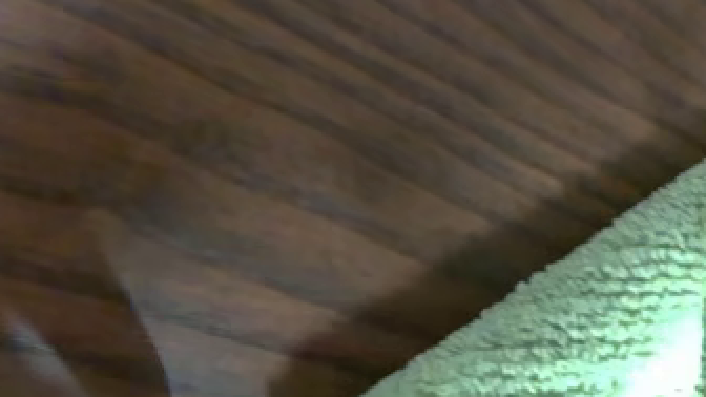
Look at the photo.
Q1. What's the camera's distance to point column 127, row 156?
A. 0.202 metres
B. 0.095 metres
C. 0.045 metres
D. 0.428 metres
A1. B. 0.095 metres

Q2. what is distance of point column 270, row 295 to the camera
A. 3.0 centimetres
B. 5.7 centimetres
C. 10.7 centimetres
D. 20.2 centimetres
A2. C. 10.7 centimetres

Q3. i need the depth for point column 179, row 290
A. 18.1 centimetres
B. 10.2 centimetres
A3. B. 10.2 centimetres

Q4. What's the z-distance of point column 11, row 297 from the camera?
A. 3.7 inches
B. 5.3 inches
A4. A. 3.7 inches

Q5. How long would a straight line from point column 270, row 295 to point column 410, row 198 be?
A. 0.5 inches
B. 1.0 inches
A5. B. 1.0 inches

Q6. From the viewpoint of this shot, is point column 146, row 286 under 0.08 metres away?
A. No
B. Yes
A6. A. No

